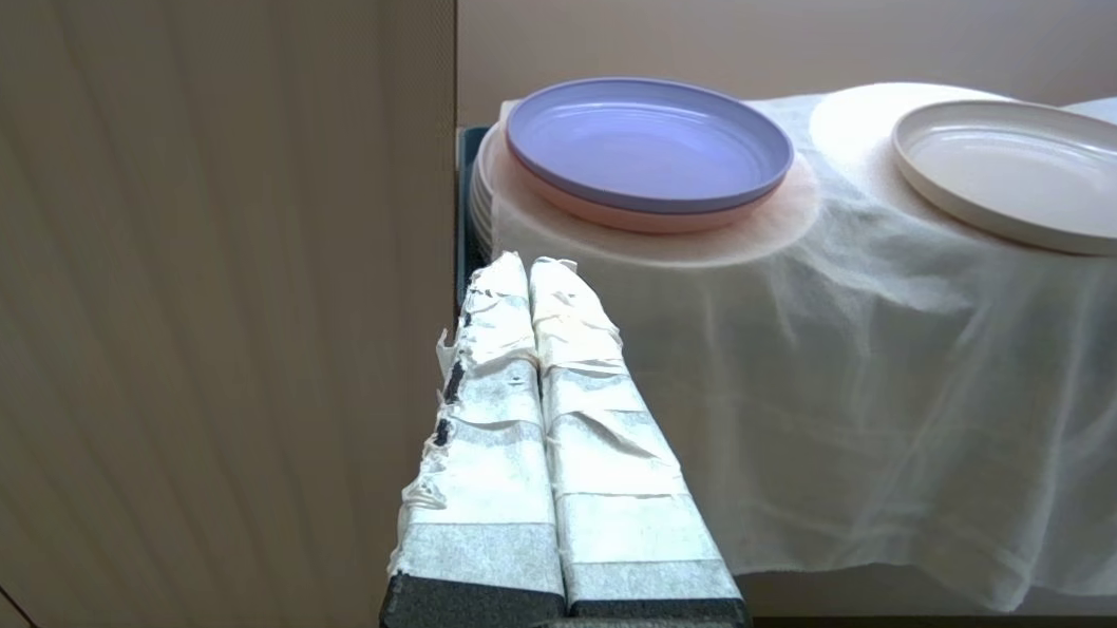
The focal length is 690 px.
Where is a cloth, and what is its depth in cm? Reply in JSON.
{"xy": [884, 358], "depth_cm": 44.3}
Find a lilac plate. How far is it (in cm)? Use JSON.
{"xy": [654, 147], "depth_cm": 51.7}
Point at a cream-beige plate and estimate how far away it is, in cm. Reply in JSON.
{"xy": [1024, 168], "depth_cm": 51.1}
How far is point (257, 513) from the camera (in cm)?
52.8
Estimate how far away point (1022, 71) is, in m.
0.666
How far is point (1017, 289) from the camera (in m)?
0.439
